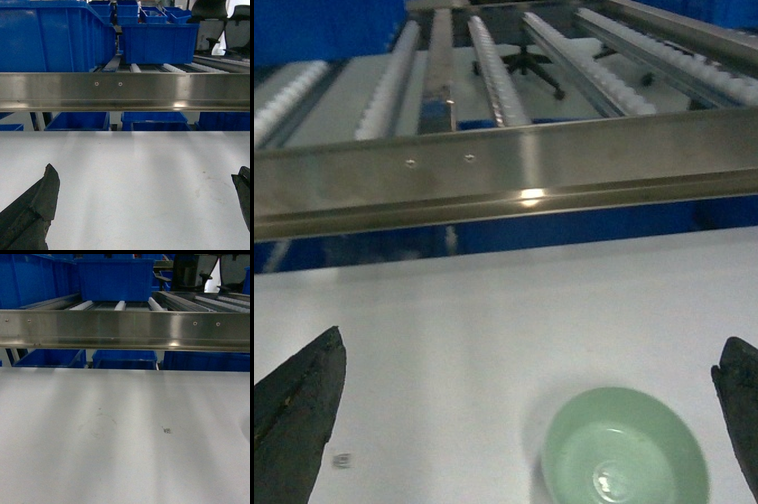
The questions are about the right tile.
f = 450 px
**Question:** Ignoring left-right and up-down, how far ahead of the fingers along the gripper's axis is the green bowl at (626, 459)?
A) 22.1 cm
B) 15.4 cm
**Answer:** B)

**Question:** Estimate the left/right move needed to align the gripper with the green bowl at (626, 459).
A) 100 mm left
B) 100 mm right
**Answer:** B)

